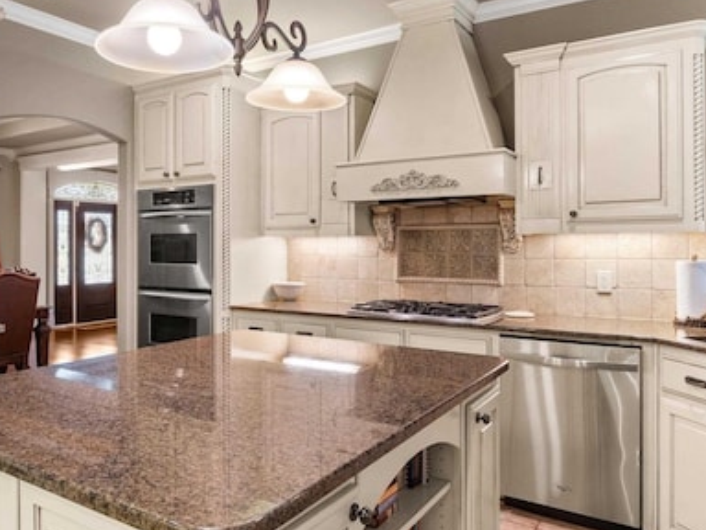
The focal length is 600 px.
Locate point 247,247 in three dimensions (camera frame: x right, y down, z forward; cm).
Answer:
(-72, -12, 401)

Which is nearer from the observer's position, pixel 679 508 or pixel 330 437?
pixel 330 437

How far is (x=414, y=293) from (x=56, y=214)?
708 cm

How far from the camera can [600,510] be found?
285 cm

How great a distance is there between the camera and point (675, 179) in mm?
2906

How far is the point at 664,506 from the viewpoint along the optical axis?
2.70 m

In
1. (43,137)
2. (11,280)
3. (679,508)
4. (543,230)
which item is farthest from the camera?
(43,137)

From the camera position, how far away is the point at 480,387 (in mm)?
1724

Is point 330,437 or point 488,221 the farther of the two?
point 488,221

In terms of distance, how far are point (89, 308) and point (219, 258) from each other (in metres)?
6.51

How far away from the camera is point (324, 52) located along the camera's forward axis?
425 cm

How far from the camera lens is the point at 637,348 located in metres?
2.75

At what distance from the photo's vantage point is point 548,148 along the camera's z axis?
3189mm

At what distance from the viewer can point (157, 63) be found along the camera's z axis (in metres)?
1.77

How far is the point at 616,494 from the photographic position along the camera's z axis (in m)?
2.81

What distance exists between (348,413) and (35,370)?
1.02m

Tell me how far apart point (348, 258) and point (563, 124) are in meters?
1.68

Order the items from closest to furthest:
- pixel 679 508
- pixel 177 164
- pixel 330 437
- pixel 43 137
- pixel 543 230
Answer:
pixel 330 437
pixel 679 508
pixel 543 230
pixel 177 164
pixel 43 137

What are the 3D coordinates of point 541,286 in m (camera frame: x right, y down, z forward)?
(1.07, 0.12, 3.55)

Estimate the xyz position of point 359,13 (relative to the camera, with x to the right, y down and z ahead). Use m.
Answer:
(0.03, -1.56, 3.68)

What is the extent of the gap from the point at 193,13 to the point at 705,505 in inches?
103

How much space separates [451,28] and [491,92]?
476mm

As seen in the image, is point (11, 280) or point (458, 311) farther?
point (11, 280)
